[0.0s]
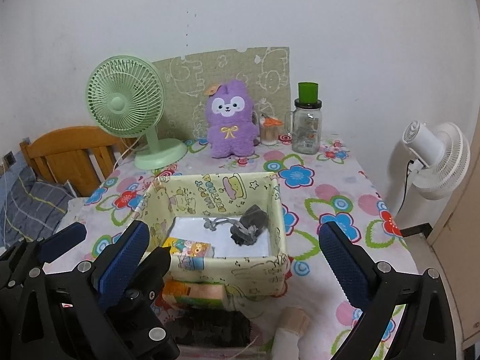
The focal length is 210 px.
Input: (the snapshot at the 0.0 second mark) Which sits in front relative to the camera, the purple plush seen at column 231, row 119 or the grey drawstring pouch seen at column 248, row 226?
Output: Comparing the purple plush seen at column 231, row 119 with the grey drawstring pouch seen at column 248, row 226, the nearer to the camera is the grey drawstring pouch.
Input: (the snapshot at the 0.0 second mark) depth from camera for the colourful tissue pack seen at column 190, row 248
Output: The distance from the camera to the colourful tissue pack seen at column 190, row 248 comes out to 27.3 cm.
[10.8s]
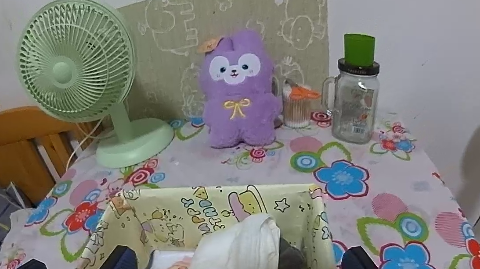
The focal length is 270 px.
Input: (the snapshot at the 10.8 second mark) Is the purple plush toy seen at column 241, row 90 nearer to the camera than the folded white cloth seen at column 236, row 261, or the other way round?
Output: Measured from the camera, the closer of the folded white cloth seen at column 236, row 261 and the purple plush toy seen at column 241, row 90 is the folded white cloth.
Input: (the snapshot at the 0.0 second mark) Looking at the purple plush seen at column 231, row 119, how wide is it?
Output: The purple plush seen at column 231, row 119 measures 12.8 cm across.
